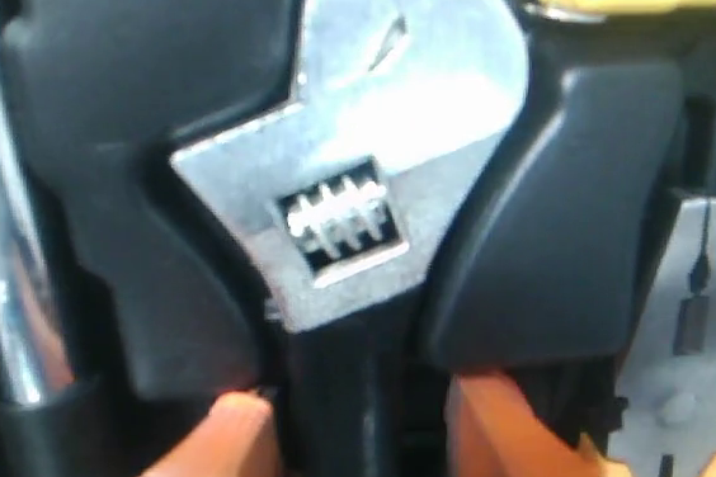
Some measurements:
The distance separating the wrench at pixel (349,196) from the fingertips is 52 mm.
